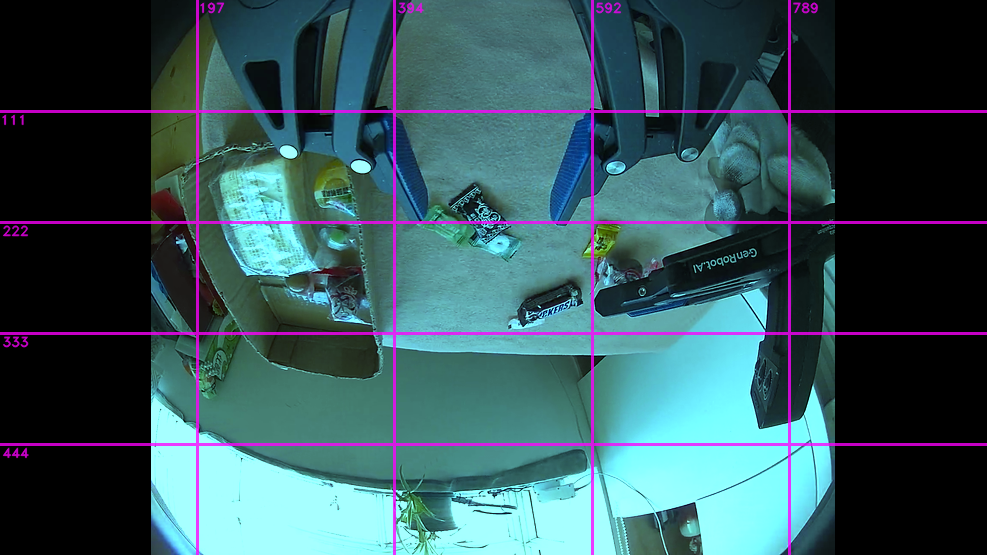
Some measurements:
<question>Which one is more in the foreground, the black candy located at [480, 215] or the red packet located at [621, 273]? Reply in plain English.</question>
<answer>The black candy is closer.</answer>
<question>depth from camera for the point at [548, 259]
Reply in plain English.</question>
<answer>About 268mm.</answer>
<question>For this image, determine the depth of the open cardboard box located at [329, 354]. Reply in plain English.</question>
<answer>Estimated at 274mm.</answer>
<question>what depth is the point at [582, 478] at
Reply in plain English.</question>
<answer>Maybe 628mm.</answer>
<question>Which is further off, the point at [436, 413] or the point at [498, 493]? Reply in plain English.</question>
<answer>The point at [498, 493] is farther.</answer>
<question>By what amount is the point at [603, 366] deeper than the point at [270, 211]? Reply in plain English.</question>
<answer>Something like 608mm.</answer>
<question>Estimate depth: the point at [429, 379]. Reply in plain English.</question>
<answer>About 705mm.</answer>
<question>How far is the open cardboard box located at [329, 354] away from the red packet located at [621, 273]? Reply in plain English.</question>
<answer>Close to 354mm.</answer>
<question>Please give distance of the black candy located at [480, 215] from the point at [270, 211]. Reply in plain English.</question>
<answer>Around 170mm.</answer>
